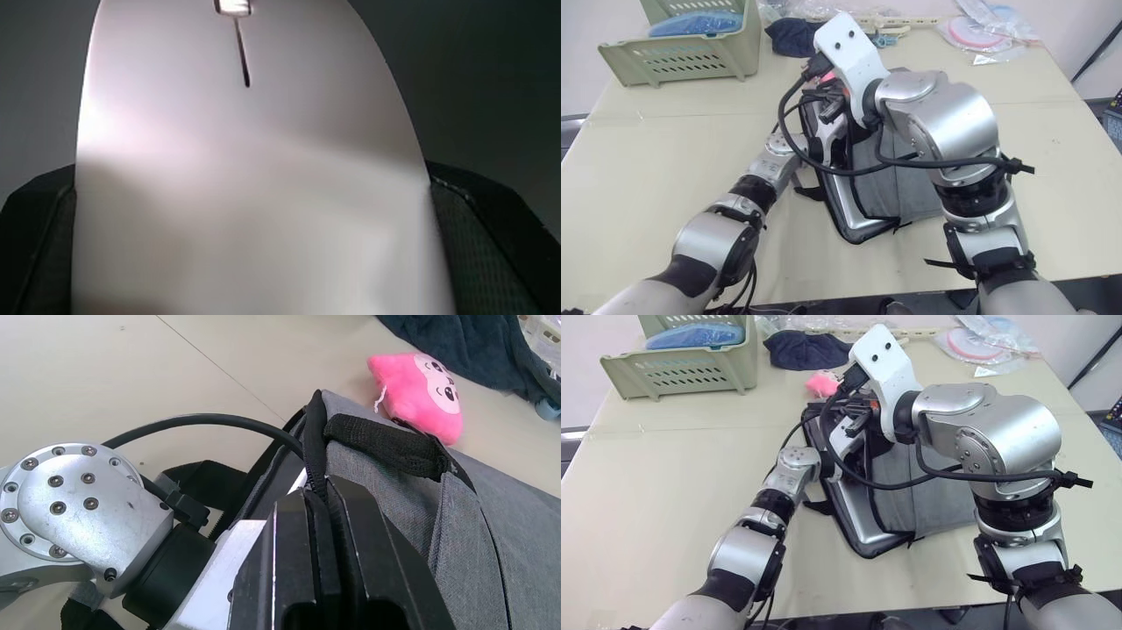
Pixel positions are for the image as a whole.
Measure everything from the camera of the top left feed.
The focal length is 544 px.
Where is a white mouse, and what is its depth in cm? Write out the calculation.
Position in the image: (243, 157)
Edges: (76, 211), (432, 211)
Span in pixels = 432 − 76 = 356 px
Physical span ≈ 5.2 cm
Distance from the camera = focal length × physical span ÷ span in pixels = 544 × 5.2 ÷ 356 = 7.9 cm
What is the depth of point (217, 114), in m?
0.09
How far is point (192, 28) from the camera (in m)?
0.10
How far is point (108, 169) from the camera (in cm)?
7.9
